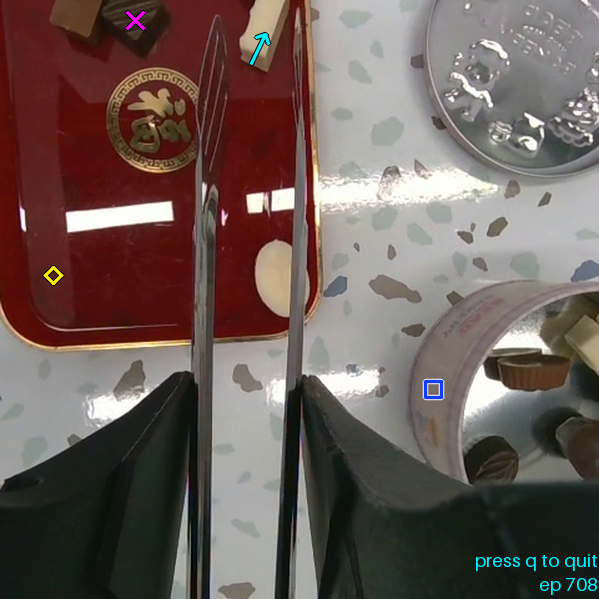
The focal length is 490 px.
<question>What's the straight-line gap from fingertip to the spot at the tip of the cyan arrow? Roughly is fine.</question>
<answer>About 18 cm from the spot at the tip of the cyan arrow.</answer>
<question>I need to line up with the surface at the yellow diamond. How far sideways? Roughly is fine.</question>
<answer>Maybe 11 cm left.</answer>
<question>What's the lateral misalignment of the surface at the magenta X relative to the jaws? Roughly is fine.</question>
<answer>6 cm left to line up with the surface at the magenta X.</answer>
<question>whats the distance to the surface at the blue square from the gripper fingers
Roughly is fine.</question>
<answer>It measures 14 cm.</answer>
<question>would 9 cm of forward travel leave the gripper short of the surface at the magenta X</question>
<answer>yes</answer>
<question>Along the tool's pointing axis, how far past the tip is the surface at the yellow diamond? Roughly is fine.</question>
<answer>About 11 cm, forward only.</answer>
